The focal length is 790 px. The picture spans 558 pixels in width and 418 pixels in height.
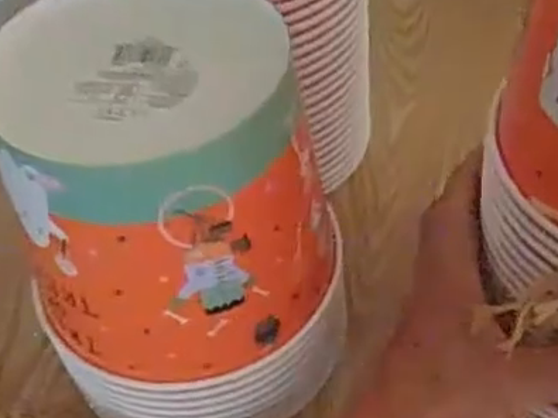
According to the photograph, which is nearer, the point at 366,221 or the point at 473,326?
the point at 473,326

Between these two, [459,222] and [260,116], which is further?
[459,222]

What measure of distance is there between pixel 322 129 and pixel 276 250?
18.1 cm

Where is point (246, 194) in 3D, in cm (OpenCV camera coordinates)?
(-1.3, -0.6, 31.9)

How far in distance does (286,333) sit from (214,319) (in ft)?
0.15

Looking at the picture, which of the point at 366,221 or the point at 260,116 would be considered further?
the point at 366,221

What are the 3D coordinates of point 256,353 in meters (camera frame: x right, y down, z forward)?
(-0.011, 0.069, 0.374)

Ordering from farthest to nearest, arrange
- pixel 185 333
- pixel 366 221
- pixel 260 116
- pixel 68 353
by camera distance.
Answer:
pixel 366 221
pixel 68 353
pixel 185 333
pixel 260 116

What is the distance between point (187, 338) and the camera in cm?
35.2

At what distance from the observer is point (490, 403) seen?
0.33 m

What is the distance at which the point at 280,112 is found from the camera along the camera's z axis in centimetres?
32.2

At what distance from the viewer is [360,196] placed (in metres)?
0.53

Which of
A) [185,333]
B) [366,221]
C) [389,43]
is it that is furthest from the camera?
[389,43]

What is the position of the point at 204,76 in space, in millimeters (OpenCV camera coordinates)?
(-31, -55, 333)

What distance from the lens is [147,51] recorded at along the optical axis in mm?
345

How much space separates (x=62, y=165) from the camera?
0.977 feet

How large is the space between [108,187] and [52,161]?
2.2cm

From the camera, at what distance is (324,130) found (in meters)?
0.52

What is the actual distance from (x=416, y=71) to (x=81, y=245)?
36.1cm

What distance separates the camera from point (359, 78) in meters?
0.53

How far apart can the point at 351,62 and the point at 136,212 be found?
24.6 cm

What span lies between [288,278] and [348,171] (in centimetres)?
18.6

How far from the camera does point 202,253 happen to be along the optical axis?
12.67 inches
